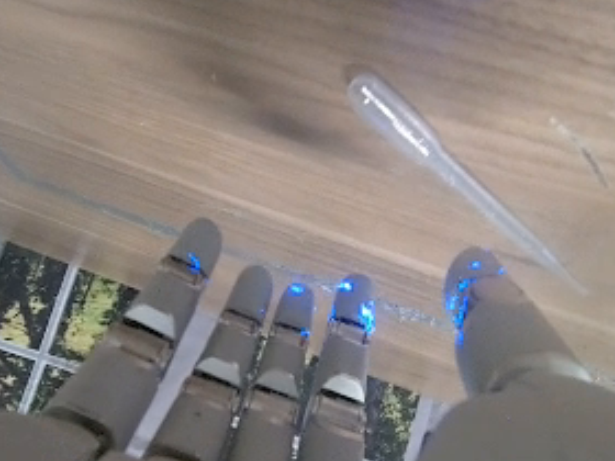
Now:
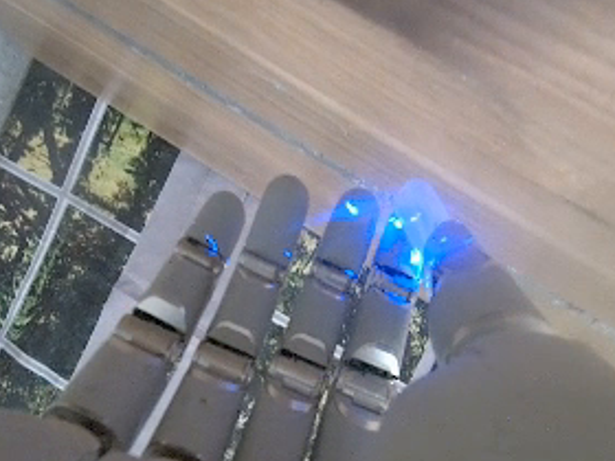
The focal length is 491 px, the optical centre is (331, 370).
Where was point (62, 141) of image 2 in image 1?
[37, 308]
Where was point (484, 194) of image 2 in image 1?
[431, 266]
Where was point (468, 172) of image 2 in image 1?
[414, 249]
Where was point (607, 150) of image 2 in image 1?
[522, 201]
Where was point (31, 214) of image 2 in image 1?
[10, 380]
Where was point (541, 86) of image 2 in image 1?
[456, 162]
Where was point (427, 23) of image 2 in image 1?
[354, 133]
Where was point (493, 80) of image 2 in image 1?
[416, 166]
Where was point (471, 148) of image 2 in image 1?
[411, 227]
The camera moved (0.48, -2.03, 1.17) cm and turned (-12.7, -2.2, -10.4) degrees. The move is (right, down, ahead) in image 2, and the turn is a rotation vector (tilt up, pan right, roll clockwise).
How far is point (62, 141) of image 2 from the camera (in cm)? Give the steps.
Same point in image 1: (37, 308)
Lens distortion: small, but non-square pixels can throw off triangulation
Depth by eye ≈ 63.1 cm
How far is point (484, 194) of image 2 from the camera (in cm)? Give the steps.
Same point in image 1: (431, 266)
Lens distortion: small, but non-square pixels can throw off triangulation
Depth by eye ≈ 25.3 cm
